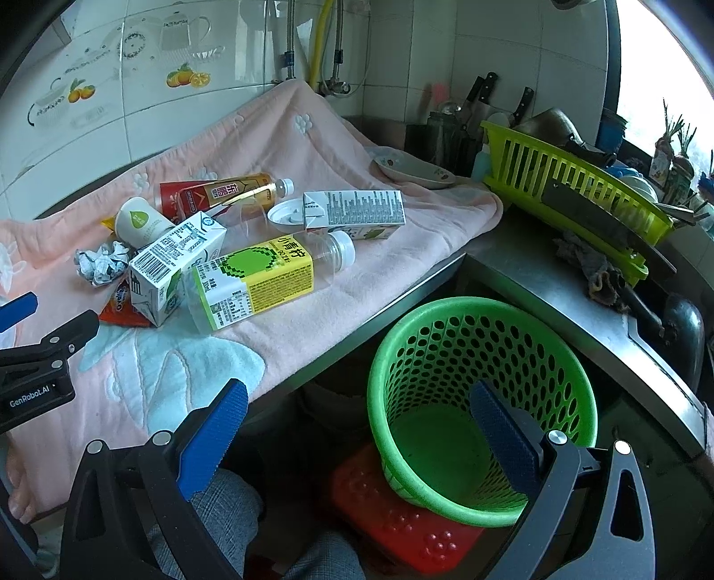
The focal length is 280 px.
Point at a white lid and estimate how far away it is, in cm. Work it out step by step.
Pixel: (343, 240)
Opposite edges: (338, 231), (349, 265)
Size in the image = sqrt((349 - 338)^2 + (265 - 231)^2) = 36 px
Physical size ≈ 3.6 cm
Distance = focal length * physical size / size in the image = 280 * 3.6 / 36 = 28.0 cm
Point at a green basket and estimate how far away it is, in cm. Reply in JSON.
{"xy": [437, 460], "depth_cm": 39.2}
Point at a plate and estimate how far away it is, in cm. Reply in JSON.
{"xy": [400, 163], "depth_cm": 58.2}
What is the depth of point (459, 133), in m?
0.579
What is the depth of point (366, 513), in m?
0.333
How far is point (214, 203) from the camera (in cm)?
31.0
